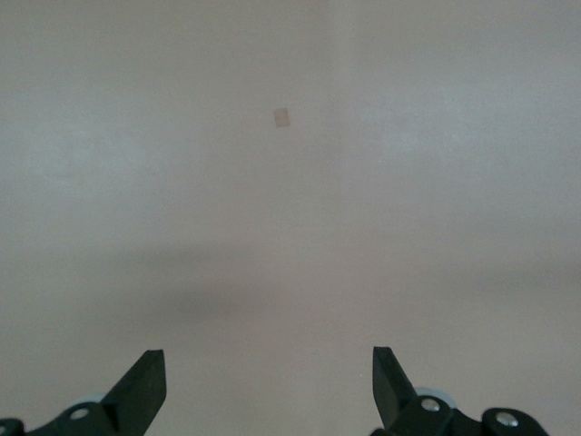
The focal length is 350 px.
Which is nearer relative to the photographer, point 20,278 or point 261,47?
point 261,47

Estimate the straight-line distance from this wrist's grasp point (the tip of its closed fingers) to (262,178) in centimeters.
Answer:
44.5

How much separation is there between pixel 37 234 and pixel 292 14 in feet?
1.865

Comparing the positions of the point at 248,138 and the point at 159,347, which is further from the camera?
the point at 159,347

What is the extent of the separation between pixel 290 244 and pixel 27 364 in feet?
1.762

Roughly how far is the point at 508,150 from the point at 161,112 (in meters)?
0.573

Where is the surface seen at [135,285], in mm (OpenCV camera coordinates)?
(-278, 112, 618)

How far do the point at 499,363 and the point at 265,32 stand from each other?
0.694 m

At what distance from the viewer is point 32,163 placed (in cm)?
59.2

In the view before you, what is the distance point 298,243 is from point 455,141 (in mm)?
308

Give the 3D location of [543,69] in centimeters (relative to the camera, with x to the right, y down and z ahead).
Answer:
(39.5, -24.1, 55.1)

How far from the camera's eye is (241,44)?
1.828ft

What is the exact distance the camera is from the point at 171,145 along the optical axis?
0.583 metres

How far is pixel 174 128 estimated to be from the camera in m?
0.579

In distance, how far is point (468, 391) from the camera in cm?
63.2

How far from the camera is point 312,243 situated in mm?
600

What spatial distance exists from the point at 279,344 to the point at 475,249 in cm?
37.8

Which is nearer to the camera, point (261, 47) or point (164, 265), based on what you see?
point (261, 47)

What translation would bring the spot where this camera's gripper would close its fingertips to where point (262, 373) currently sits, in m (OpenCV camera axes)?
(-0.045, 0.213, 0.472)

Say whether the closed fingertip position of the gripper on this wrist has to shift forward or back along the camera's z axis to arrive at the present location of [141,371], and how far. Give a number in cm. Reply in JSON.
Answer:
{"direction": "back", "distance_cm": 3.5}

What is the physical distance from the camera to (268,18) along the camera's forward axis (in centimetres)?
55.0

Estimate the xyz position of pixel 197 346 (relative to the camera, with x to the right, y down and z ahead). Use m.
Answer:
(-0.173, 0.224, 0.632)

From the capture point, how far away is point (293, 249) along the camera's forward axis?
60.2 centimetres

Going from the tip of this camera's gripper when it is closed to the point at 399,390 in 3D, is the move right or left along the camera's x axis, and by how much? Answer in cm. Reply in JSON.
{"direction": "right", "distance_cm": 4.5}

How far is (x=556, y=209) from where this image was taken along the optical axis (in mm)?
582
